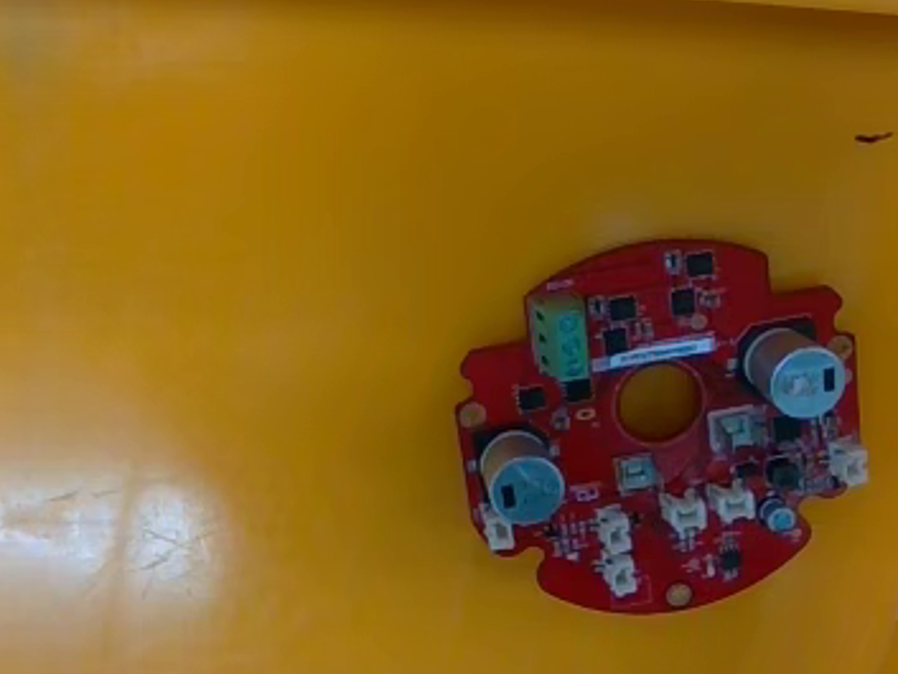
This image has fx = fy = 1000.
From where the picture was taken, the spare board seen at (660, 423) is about 23 centimetres away.
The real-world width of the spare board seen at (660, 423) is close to 9 centimetres.
